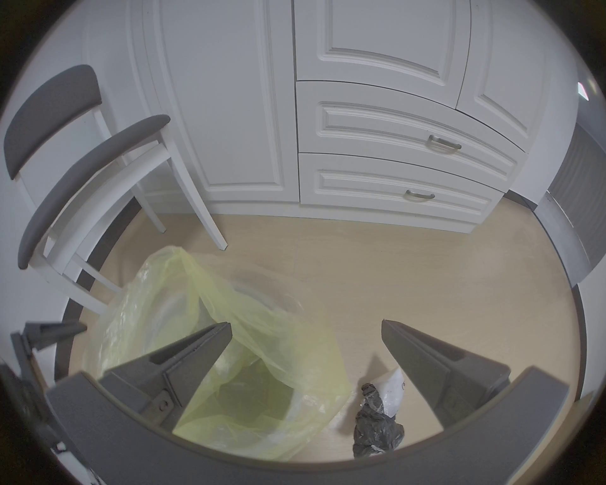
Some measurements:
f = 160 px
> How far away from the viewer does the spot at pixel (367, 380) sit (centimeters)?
Roughly 30.2 centimeters.
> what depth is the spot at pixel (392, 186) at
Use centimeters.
Around 45.4 centimeters.
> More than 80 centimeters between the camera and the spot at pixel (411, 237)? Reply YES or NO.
NO
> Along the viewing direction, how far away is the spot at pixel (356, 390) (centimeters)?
Somewhere near 29.1 centimeters.
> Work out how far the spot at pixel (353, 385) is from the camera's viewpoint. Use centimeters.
Close to 29.8 centimeters.
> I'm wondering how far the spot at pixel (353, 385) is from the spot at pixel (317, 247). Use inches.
About 16.0 inches.
